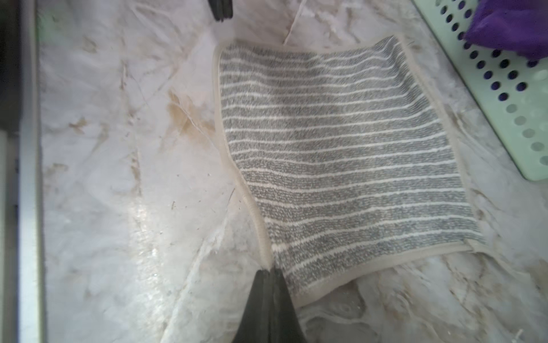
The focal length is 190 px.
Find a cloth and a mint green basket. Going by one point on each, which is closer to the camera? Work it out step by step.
Cloth: at (337, 153), depth: about 17.8 cm
Mint green basket: at (495, 91), depth: about 21.8 cm
Comparison: 17.8 < 21.8
Answer: cloth
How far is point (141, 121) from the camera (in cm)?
16.1
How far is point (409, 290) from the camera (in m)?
0.151
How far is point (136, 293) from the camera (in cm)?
12.2
